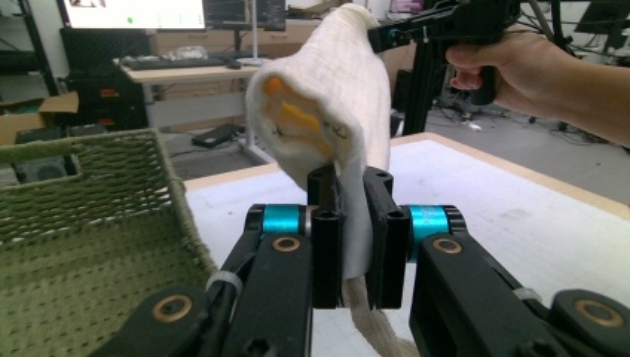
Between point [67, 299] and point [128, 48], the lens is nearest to point [67, 299].
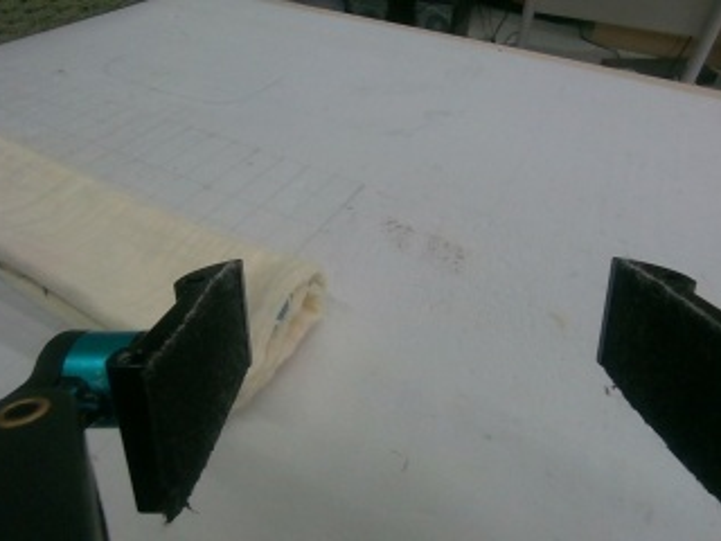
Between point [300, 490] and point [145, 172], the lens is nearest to point [300, 490].
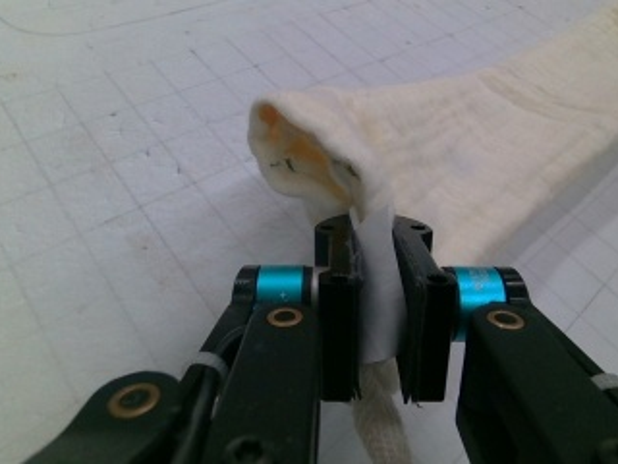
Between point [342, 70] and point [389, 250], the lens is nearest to point [389, 250].
